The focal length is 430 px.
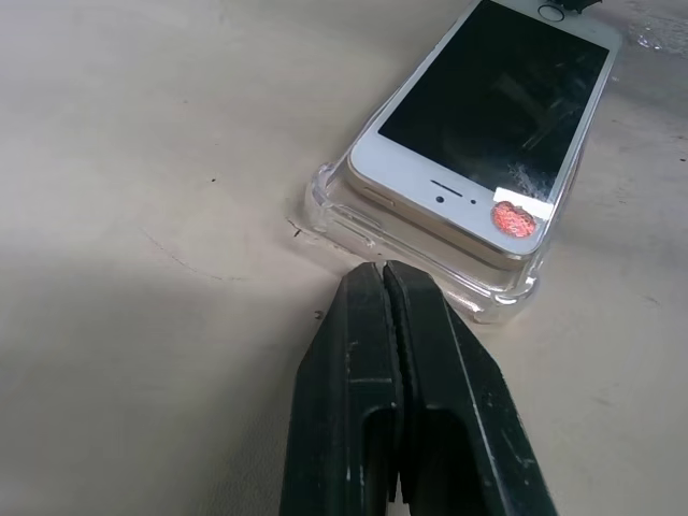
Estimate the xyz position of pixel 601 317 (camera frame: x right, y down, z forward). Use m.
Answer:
(0.062, 0.014, 0.102)

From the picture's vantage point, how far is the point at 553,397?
8.9 centimetres

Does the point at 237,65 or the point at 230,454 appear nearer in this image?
the point at 230,454

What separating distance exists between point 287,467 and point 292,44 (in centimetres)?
13.7

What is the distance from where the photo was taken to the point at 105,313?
8.9 cm

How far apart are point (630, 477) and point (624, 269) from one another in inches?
2.15

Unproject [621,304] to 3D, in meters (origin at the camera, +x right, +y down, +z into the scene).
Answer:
(0.070, 0.011, 0.105)

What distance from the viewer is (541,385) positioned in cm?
9.0

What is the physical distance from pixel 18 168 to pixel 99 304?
47mm

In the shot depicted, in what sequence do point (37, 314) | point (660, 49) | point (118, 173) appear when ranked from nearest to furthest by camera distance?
point (37, 314), point (118, 173), point (660, 49)

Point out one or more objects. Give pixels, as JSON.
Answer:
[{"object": "clear plastic phone case", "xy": [332, 216]}]

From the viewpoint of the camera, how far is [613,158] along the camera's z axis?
0.457 ft

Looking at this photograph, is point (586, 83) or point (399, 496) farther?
point (586, 83)

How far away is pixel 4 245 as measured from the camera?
0.306 feet

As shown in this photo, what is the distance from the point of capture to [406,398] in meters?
0.059

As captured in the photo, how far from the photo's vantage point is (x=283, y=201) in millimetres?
111

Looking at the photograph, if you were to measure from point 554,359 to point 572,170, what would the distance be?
60 millimetres

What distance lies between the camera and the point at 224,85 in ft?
0.425
